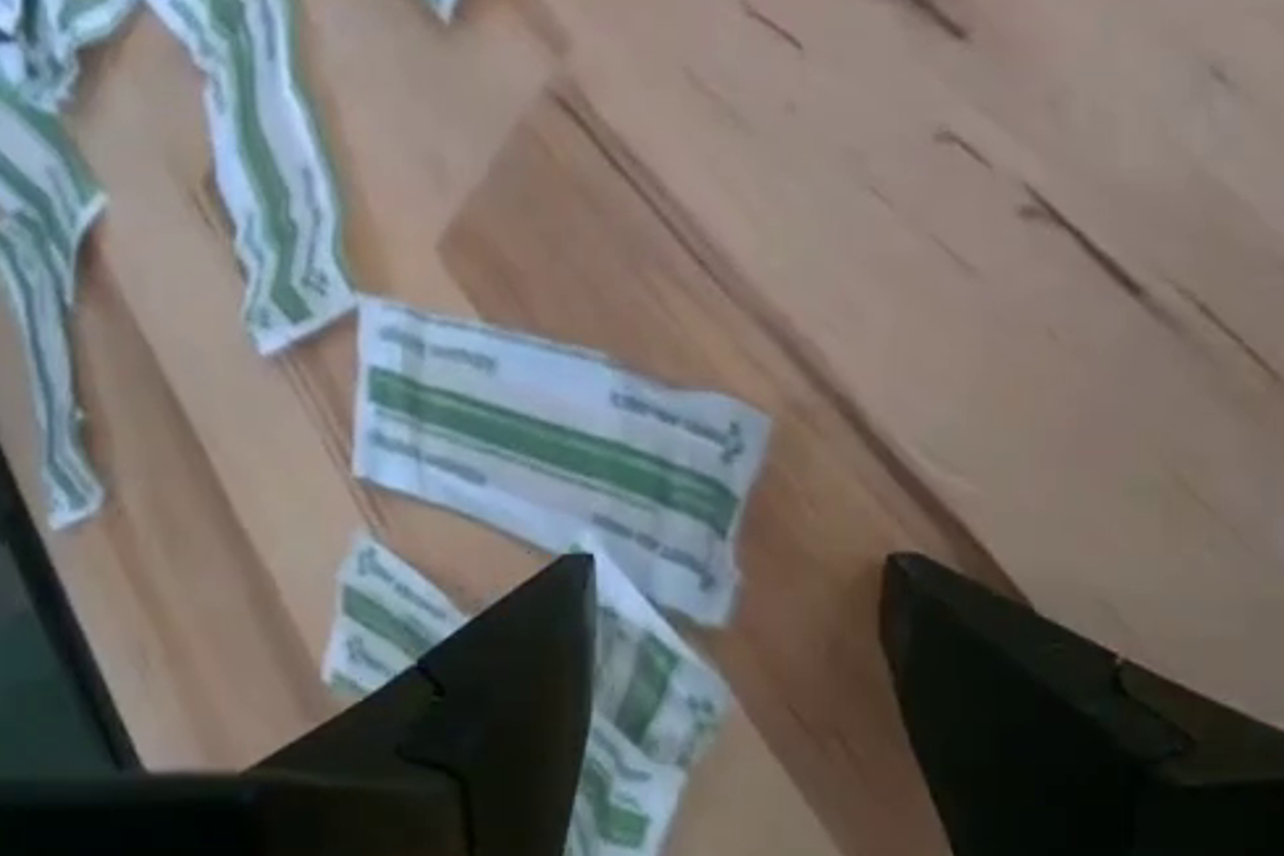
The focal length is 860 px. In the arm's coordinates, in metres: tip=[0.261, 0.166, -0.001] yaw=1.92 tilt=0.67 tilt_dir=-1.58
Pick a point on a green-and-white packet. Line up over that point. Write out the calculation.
Green-and-white packet: pixel (555, 452)
Going straight down, the gripper lands at: (794, 564)
Gap right in the image: about -0.043 m
Gap up in the image: about 0.011 m
Image right, in the arm's axes = (cos(yaw), sin(yaw)) = (cos(1.92), sin(1.92)) = (-0.342, 0.940)
Image up, in the arm's axes = (-sin(yaw), cos(yaw)) = (-0.940, -0.342)
Move = gap right * image right + gap up * image up = -0.043 * (-0.342, 0.940) + 0.011 * (-0.940, -0.342) = (0.004, -0.044) m
New position = tip + move = (0.261, 0.166) + (0.004, -0.044) = (0.265, 0.122) m
Distance to move = sqrt(0.004^2 + (-0.044)^2) = 0.044 m
Lined up before the move (within 0.02 m)? 0.044 >= 0.02, so no
